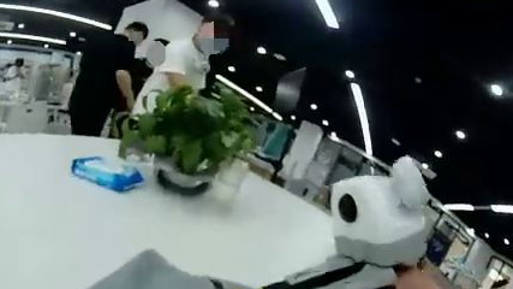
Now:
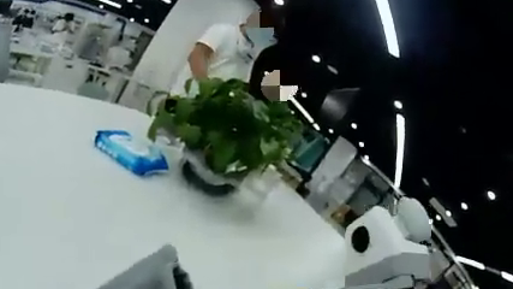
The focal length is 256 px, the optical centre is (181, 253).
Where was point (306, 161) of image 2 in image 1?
[275, 151]
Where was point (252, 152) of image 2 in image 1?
[215, 146]
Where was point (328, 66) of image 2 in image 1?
[275, 55]
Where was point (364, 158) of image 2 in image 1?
[331, 135]
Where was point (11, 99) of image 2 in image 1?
out of view
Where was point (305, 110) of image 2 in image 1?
[263, 102]
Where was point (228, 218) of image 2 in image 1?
[209, 214]
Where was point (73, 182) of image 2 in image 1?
[60, 206]
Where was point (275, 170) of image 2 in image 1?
[242, 161]
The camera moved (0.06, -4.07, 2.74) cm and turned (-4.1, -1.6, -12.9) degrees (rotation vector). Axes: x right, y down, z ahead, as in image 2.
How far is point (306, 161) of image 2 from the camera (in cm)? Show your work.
Match in image 1: (275, 151)
Lens distortion: too large to triangulate
Depth by eye ≈ 160.5 cm
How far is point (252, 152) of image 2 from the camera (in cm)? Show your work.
Match in image 1: (215, 146)
Lens distortion: too large to triangulate
Depth by eye ≈ 51.4 cm
